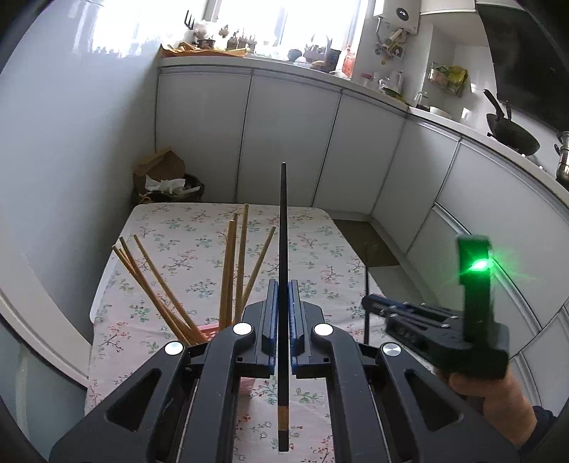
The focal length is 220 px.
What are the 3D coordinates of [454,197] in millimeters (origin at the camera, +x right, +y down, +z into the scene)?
(689, -146, 685)

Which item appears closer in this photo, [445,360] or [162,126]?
[445,360]

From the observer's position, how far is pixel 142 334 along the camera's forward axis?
26.8 centimetres

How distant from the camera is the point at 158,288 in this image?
34.7 cm

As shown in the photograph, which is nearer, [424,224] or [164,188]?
[164,188]

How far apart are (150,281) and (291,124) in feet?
2.686

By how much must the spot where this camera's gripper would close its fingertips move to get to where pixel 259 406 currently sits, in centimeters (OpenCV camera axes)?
(-3.4, 20.0, 9.9)

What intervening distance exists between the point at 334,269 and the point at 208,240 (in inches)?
11.61

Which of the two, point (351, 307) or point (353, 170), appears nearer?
point (351, 307)

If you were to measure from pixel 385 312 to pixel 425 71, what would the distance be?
1.597 meters

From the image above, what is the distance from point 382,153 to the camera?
1.027 meters

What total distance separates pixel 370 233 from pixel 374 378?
1275 millimetres

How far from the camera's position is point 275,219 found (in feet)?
1.944

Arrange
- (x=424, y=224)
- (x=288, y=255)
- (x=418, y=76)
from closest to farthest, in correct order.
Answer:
(x=288, y=255)
(x=424, y=224)
(x=418, y=76)

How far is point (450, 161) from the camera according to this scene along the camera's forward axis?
2.267 feet

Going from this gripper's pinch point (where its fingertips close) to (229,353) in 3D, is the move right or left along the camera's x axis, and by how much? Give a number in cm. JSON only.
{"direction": "left", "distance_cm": 1.9}

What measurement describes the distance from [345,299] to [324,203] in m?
0.801

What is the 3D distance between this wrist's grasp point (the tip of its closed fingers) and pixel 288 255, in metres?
0.366

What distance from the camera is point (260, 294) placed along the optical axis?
0.394m

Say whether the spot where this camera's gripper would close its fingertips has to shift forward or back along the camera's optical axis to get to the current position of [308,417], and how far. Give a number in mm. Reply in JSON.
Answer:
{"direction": "forward", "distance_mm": 94}

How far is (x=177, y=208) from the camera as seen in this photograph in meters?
0.548

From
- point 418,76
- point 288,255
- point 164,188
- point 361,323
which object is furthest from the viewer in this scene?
point 418,76

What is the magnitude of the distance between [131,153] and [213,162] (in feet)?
1.278

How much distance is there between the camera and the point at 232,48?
0.987 m

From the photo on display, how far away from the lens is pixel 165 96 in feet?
2.225

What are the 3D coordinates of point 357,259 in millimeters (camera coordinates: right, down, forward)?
(181, 65, 525)

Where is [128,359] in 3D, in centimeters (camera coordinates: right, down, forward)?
(-23.3, 18.8, 22.3)
